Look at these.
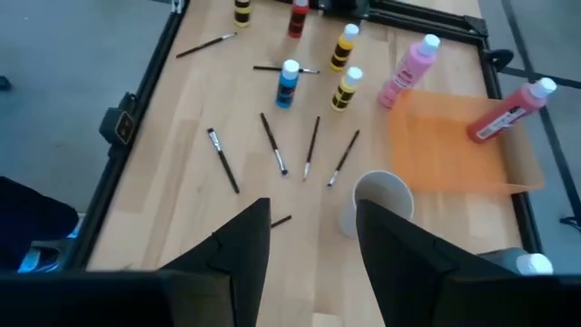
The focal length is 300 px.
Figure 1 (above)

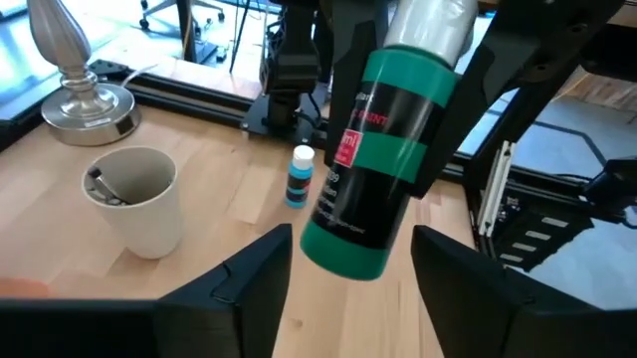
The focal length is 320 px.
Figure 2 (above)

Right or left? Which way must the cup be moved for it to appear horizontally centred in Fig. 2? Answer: right
